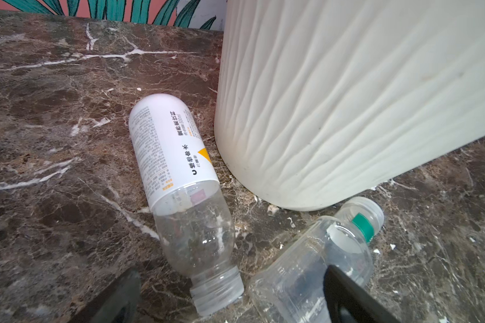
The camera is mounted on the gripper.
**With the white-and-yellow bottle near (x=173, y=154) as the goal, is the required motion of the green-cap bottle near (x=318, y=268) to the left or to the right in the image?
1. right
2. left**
2

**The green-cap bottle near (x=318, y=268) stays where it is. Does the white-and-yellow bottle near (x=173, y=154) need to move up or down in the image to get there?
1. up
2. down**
2

